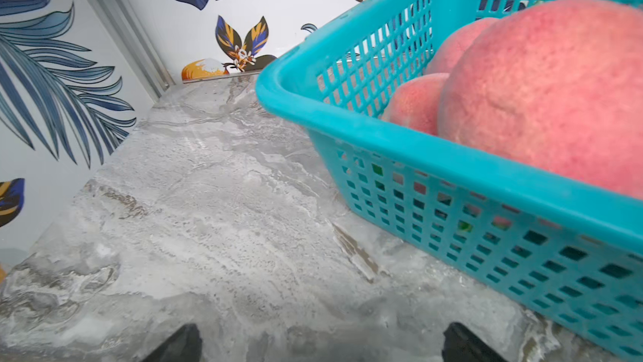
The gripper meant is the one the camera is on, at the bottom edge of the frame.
How far away along the pointing direction is the big pink peach seen at (563,93) from the gripper fingertips?
Answer: about 1.6 cm
From the wrist cam's point of view, where is the big pink peach seen at (563,93) relative to the gripper's aim, horizontally and vertically?
Answer: 7.0 cm right, then 7.9 cm up
